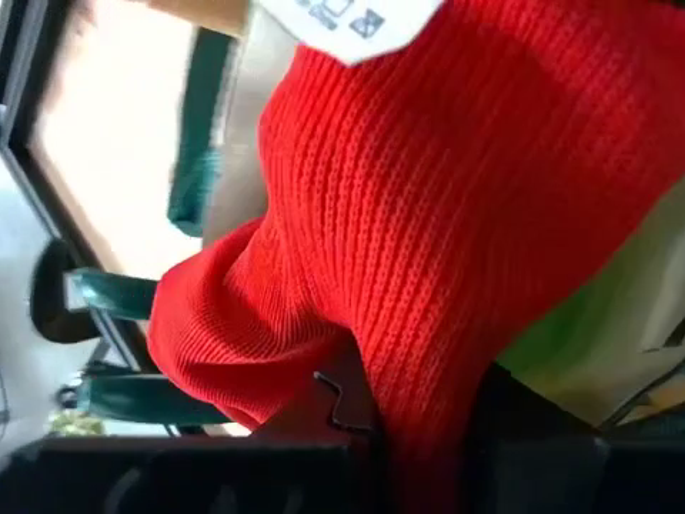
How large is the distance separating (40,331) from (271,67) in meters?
0.410

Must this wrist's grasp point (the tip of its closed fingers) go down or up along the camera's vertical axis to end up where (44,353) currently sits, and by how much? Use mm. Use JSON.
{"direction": "down", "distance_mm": 445}

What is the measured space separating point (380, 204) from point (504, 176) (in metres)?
0.020

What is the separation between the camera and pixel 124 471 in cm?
3.6

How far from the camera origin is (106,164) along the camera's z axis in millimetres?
411

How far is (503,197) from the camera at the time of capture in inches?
2.83

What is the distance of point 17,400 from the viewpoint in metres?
2.518

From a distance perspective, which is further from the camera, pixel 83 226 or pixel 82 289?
pixel 83 226

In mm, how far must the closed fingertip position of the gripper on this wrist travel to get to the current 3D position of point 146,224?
335

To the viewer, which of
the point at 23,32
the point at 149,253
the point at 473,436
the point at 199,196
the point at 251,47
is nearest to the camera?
the point at 473,436

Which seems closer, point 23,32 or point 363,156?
point 363,156

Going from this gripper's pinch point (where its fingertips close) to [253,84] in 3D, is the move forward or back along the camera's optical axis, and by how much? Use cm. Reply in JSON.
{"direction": "forward", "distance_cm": 2.0}

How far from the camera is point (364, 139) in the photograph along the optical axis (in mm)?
73

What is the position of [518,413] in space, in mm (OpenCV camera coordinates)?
(24, 21, 60)

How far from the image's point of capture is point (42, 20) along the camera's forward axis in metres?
0.418

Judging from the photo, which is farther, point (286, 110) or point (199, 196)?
point (199, 196)

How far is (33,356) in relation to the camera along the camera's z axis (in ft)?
7.716

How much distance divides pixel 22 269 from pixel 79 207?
2.293 meters

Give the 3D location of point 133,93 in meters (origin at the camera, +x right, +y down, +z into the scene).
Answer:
(-0.167, -0.131, 0.379)

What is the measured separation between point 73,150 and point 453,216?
18.20 inches

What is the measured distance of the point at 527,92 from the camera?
0.070m

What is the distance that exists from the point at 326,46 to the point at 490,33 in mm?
26

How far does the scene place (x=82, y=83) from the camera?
16.43 inches

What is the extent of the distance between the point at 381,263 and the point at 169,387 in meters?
0.089

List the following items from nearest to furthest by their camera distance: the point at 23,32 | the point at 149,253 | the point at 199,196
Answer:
the point at 199,196
the point at 149,253
the point at 23,32

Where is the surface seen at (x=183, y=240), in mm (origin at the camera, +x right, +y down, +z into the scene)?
(-123, -13, 365)

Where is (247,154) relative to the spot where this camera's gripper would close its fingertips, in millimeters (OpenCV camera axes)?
(-43, -49, 25)
